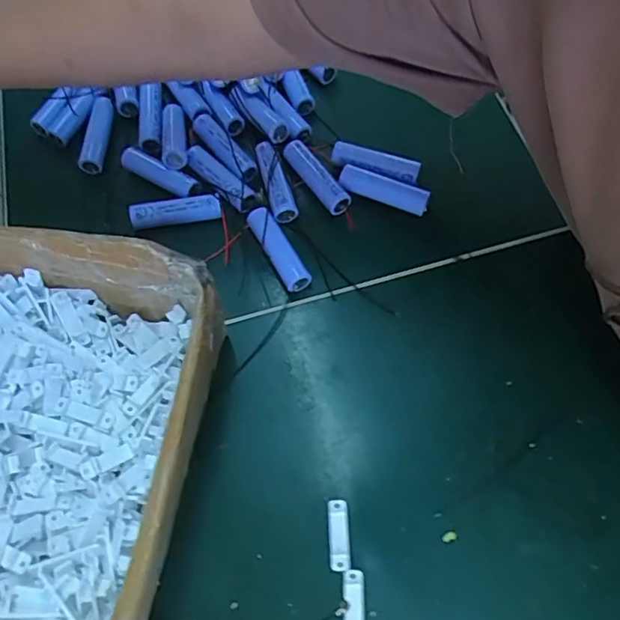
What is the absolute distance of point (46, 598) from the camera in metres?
0.27

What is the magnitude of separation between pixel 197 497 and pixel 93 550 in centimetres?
6.7

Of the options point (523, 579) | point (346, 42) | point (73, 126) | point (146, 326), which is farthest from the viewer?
point (73, 126)

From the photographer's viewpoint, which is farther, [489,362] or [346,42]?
[489,362]

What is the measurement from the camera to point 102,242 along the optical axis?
0.31 metres

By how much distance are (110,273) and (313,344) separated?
0.436ft

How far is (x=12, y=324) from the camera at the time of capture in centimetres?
33.7

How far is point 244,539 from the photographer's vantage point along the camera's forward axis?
1.042 ft

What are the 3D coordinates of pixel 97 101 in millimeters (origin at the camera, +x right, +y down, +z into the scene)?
(-164, -162, 428)

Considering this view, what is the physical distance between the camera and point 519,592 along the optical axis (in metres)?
0.30

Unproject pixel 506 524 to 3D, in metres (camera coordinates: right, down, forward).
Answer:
(0.111, 0.121, 0.313)

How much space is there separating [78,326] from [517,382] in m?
0.28

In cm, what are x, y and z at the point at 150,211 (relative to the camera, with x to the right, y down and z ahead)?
(-11.4, -7.0, 39.3)

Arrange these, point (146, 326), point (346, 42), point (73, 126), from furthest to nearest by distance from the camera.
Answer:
1. point (73, 126)
2. point (146, 326)
3. point (346, 42)

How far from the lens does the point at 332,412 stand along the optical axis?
0.35m

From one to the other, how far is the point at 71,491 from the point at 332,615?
0.509 ft

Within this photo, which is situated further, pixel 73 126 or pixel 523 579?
pixel 73 126

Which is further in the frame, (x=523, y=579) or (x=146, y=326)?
(x=146, y=326)

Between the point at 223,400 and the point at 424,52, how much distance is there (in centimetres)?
23.0

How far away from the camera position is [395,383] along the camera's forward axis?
0.35m

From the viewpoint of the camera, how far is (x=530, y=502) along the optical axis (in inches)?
12.50

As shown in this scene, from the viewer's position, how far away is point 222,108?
0.43 metres

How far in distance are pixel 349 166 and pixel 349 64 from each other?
0.12 metres
